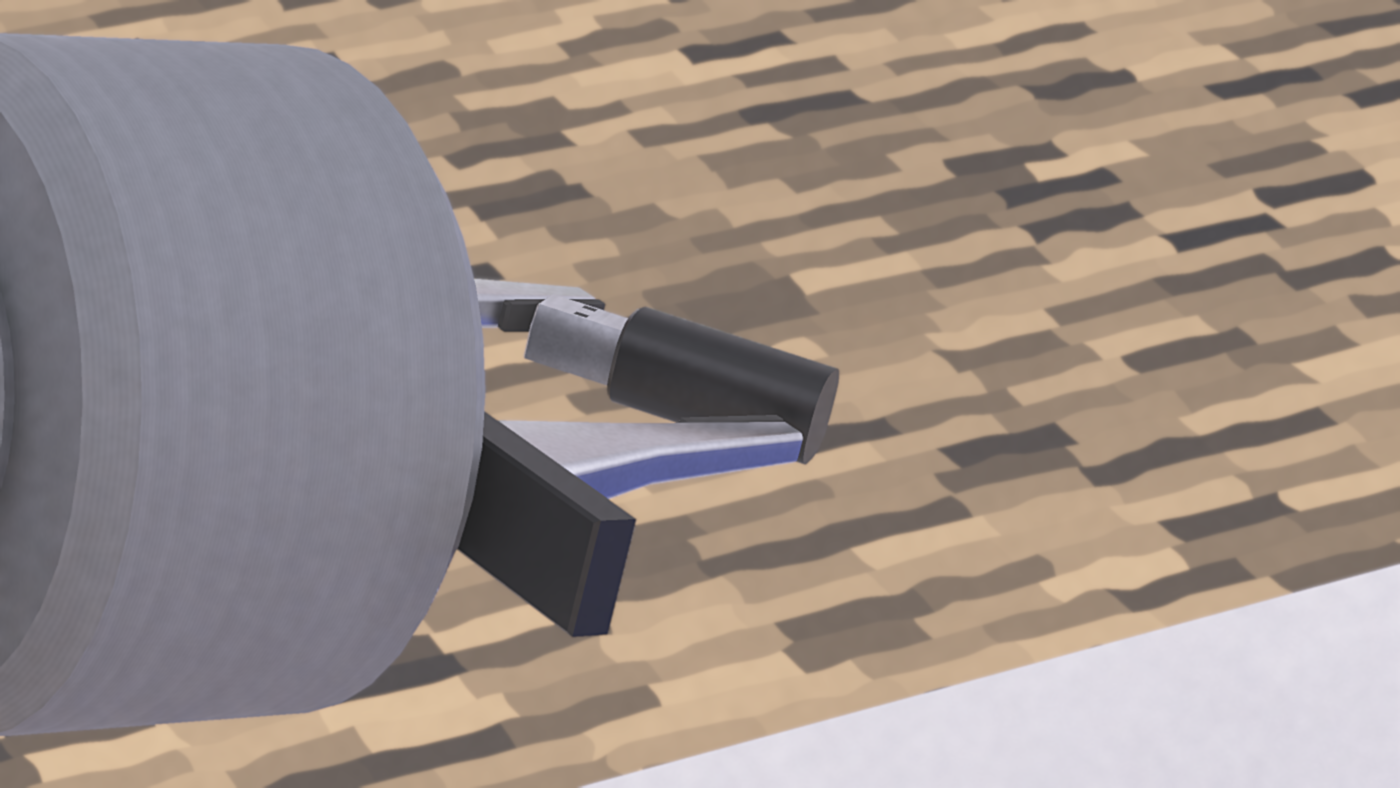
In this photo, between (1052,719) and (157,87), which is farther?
(1052,719)

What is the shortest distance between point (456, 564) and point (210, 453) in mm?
2132

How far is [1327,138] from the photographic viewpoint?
10.122 feet

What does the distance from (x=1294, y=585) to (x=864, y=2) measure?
0.832 metres

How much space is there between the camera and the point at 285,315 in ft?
1.537

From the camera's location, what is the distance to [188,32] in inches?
126.35

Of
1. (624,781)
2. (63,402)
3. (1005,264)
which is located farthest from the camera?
(1005,264)

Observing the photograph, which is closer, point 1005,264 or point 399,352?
point 399,352

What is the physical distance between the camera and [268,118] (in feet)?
1.580

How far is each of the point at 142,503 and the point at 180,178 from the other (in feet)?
0.118

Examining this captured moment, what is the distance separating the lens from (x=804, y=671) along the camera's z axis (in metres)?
2.498

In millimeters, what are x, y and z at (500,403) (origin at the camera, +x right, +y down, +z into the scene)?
(-127, 6, 2753)

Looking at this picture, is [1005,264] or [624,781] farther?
[1005,264]

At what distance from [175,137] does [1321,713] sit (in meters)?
0.532

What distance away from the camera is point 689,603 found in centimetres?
255.7

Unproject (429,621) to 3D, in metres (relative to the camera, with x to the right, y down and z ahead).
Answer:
(-0.159, 0.134, 2.537)

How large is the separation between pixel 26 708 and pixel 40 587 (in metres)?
0.017

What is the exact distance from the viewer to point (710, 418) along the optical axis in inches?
20.96

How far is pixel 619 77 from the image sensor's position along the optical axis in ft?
10.349

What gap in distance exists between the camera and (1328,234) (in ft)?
9.717

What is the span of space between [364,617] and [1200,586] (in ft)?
6.964

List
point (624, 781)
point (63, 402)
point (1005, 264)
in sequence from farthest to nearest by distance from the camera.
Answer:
point (1005, 264) → point (624, 781) → point (63, 402)

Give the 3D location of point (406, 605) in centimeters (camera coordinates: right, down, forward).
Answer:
(-3.3, 2.4, 48.9)
